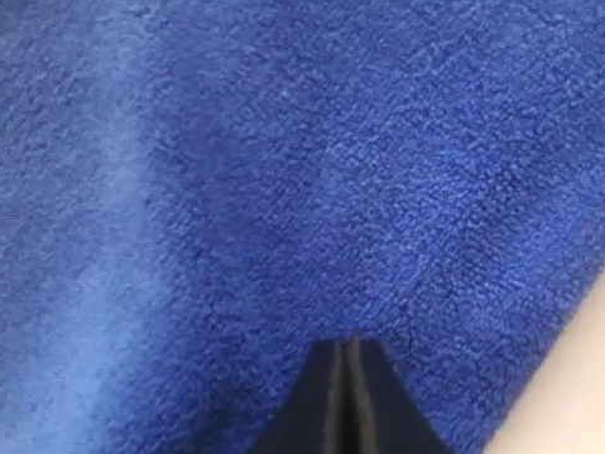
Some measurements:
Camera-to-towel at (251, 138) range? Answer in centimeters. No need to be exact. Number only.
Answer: 11
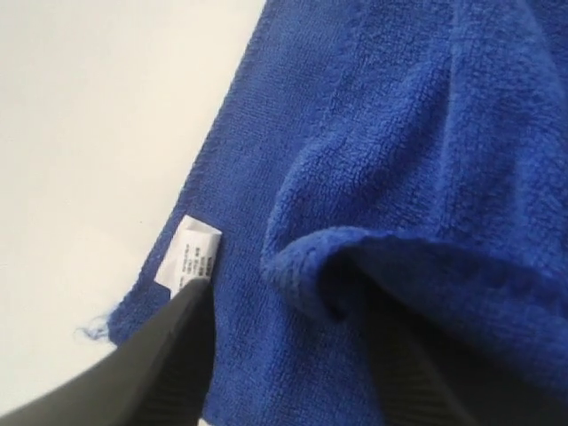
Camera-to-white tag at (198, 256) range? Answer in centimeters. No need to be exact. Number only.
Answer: 15
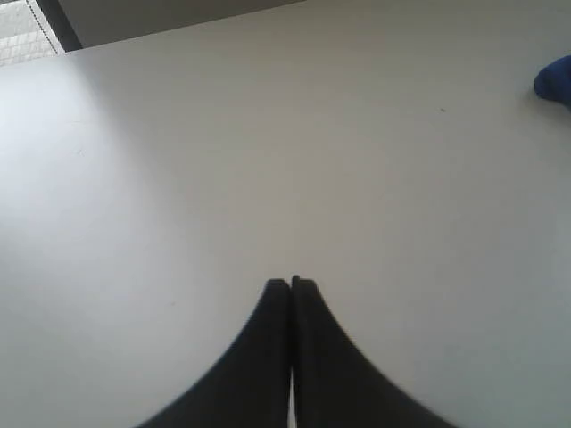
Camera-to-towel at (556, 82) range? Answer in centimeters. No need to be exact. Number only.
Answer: 35
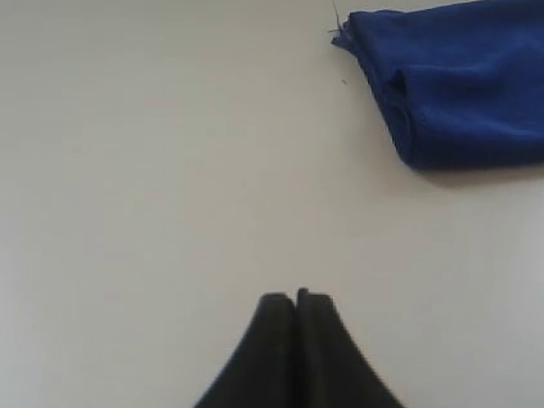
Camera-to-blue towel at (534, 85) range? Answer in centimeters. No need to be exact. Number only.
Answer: 37
